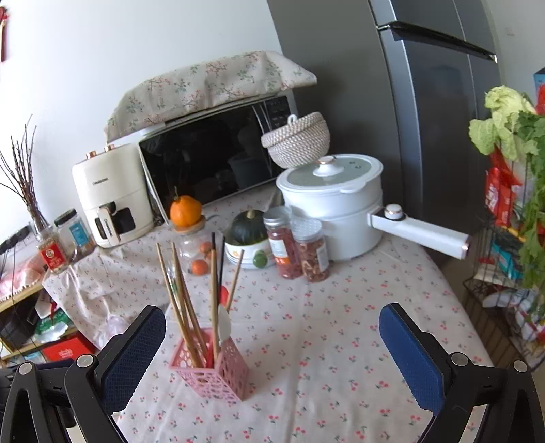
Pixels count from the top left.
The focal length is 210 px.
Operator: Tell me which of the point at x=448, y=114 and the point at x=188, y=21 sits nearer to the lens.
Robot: point at x=448, y=114
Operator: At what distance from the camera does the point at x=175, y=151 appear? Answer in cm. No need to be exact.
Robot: 63
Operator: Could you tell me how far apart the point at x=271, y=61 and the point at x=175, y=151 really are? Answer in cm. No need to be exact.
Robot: 38
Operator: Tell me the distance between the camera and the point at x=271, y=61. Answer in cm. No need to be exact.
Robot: 61
